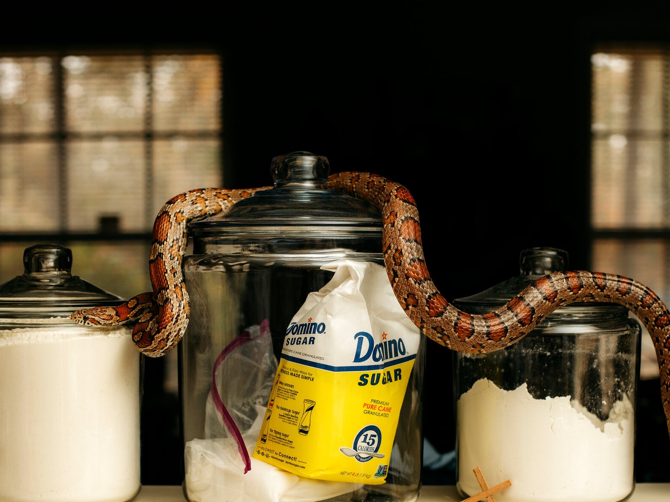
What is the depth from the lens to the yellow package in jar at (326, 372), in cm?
68.2
